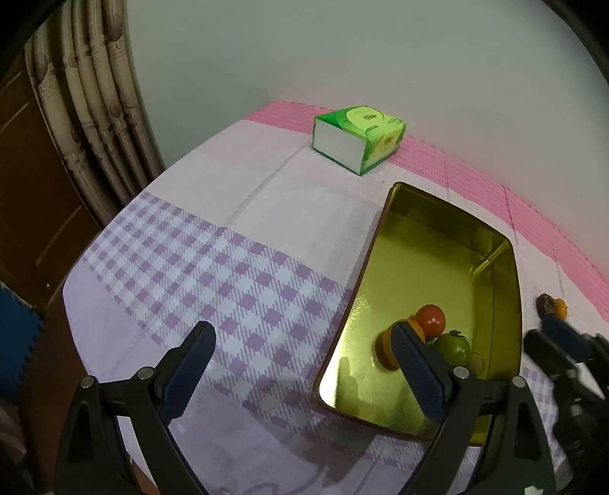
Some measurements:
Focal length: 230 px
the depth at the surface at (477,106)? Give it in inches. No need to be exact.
Depth: 11in.

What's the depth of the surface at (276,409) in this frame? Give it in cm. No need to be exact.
That's 16cm.

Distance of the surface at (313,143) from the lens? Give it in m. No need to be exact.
Looks like 0.34m.

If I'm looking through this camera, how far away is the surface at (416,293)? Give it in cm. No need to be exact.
The camera is 22cm from the surface at (416,293).

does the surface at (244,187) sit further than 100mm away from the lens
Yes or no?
Yes.

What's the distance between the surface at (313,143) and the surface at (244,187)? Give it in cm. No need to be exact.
That's roughly 14cm.

